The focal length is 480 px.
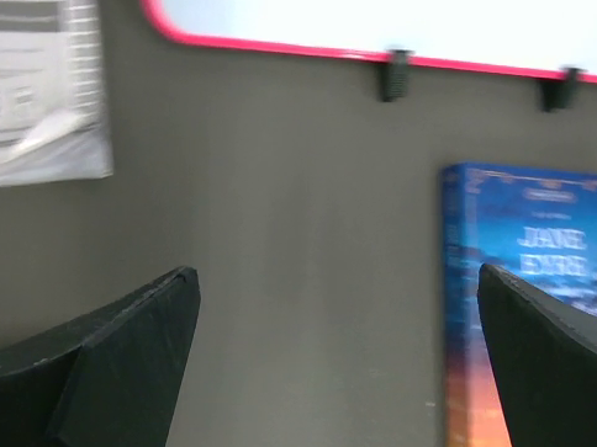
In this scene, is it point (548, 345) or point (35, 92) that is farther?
point (35, 92)

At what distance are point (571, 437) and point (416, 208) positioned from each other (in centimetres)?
25.6

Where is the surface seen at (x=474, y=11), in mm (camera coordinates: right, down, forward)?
(118, -143, 312)

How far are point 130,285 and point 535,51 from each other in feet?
1.040

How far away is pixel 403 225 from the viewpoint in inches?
13.02

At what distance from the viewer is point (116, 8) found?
30.8 cm

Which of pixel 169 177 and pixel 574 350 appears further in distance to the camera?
pixel 169 177

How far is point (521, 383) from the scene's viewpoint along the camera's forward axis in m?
0.110

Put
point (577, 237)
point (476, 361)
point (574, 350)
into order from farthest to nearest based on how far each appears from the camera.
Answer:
point (577, 237) > point (476, 361) > point (574, 350)

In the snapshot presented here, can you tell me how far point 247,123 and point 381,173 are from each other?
0.320ft

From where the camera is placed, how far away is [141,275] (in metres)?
0.289

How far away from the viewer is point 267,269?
0.306 meters

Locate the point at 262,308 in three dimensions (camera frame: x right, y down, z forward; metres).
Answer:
(-0.022, 0.053, 0.301)

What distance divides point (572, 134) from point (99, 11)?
36.0 centimetres

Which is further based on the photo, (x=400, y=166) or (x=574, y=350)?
(x=400, y=166)

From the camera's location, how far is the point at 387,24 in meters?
0.307

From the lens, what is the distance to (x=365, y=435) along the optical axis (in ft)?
0.997

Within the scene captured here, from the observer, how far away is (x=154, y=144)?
30.2 centimetres

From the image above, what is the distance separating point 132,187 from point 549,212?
0.918ft

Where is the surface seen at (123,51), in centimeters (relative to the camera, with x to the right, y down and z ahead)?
(-10.9, -10.8, 30.6)

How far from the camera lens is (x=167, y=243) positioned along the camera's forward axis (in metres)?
0.295

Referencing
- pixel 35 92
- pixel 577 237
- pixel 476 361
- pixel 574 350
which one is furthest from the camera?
pixel 577 237

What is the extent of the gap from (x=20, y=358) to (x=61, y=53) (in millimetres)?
251
